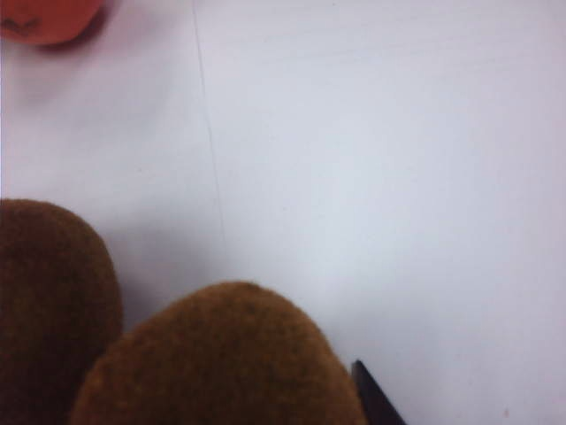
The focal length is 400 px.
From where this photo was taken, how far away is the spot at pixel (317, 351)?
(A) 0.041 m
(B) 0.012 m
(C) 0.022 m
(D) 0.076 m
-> D
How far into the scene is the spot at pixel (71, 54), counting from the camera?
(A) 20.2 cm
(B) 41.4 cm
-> A
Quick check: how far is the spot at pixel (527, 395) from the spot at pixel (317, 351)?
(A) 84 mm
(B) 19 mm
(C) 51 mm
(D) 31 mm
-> A
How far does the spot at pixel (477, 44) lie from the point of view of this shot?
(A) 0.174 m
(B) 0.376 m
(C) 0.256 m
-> A
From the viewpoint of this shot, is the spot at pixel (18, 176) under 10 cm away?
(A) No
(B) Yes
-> A
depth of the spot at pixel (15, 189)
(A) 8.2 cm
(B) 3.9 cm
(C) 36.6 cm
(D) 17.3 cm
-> D
